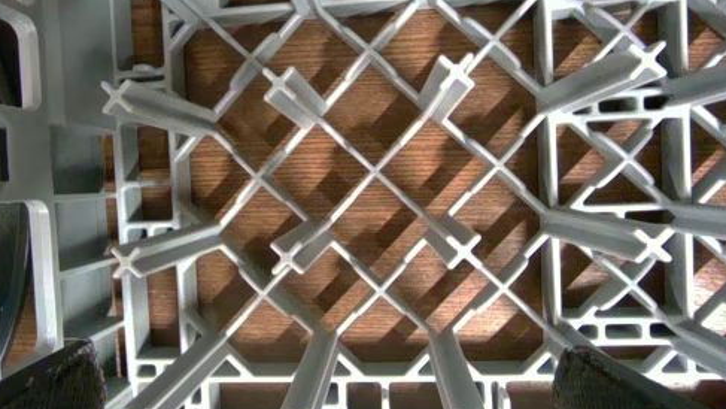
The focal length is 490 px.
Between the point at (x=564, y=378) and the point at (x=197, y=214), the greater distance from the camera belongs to the point at (x=197, y=214).
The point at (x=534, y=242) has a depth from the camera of 22.0 cm.
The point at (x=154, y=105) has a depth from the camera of 16.6 cm.
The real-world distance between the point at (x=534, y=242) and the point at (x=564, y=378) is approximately 12.9 cm.
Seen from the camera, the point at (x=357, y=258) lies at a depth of 22.3 cm.
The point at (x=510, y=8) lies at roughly 22.8 cm from the camera.
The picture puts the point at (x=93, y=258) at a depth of 22.1 cm.
